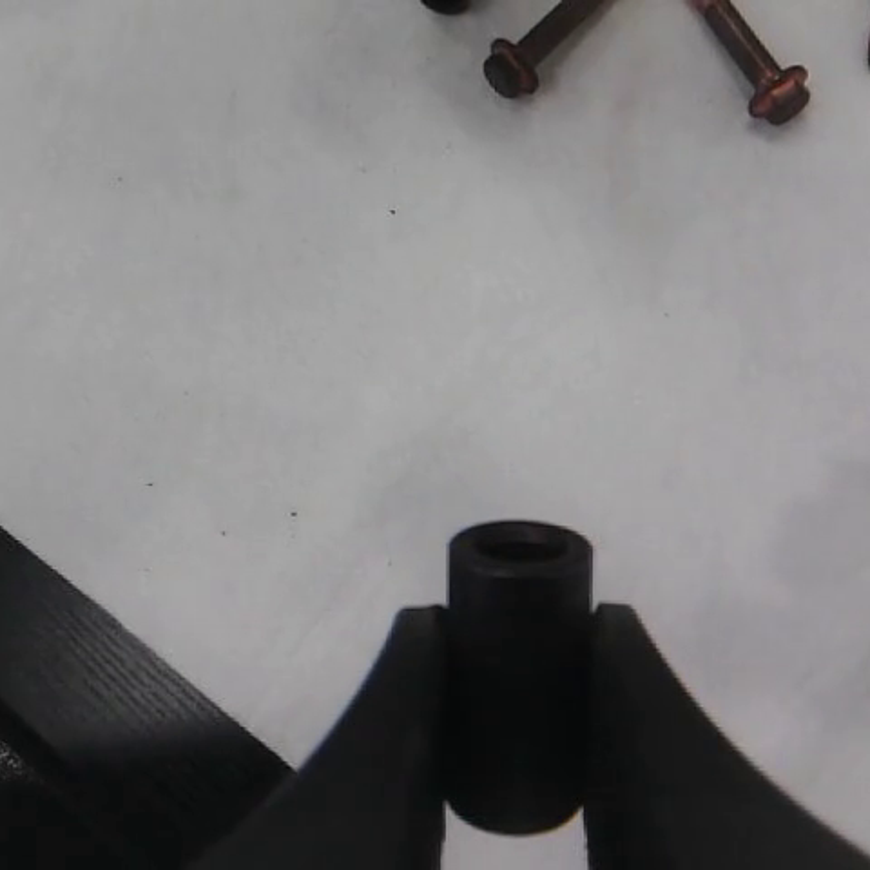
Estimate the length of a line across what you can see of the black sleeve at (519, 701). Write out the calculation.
Real span ≈ 3.7 cm
Edge pixels: (519, 521), (519, 834)
Span in the image = 834 - 521 = 313 px
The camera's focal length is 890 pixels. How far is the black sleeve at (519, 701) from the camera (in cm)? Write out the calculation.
Distance from the camera = focal length · real span / span in the image = 890 · 3.7 / 313 = 10.5 cm
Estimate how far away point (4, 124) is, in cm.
32.0
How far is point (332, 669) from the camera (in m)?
0.28
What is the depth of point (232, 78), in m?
0.32
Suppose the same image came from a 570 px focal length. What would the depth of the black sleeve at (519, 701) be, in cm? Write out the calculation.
Distance from the camera = focal length · real span / span in the image = 570 · 3.7 / 313 = 6.7 cm
